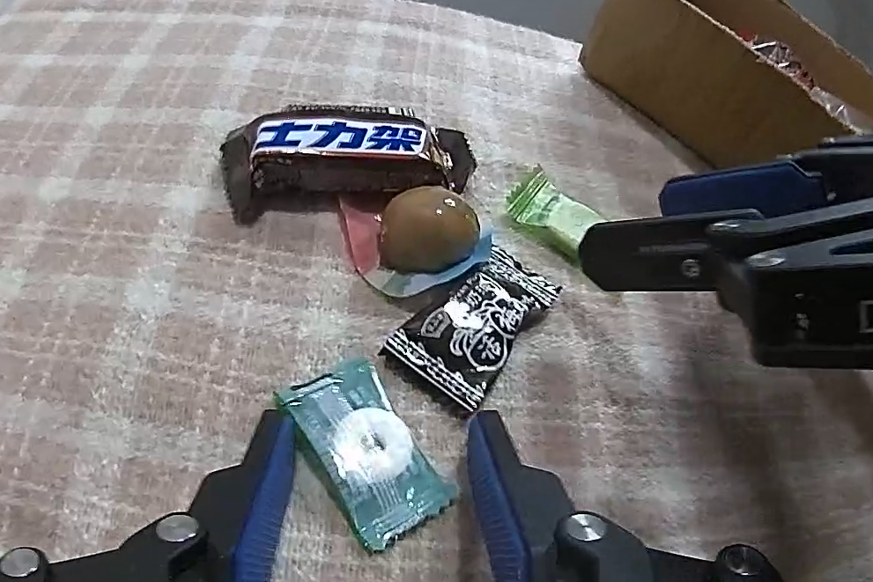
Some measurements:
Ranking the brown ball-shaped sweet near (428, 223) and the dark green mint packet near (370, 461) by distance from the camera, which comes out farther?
the brown ball-shaped sweet
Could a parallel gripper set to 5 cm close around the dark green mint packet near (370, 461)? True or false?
true
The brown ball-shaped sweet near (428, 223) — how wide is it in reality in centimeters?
2.8 cm
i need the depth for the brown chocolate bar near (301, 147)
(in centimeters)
15.2 cm
